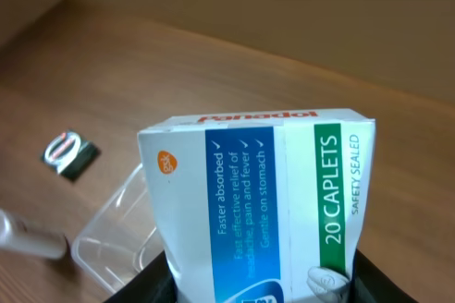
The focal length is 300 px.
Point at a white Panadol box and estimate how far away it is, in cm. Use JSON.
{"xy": [258, 175], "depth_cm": 6.8}
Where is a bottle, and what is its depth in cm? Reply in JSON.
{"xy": [6, 232], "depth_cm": 32.9}
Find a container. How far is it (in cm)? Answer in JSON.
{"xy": [116, 244], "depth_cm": 40.1}
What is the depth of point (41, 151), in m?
0.50
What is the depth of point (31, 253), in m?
0.37
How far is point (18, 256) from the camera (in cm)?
40.7
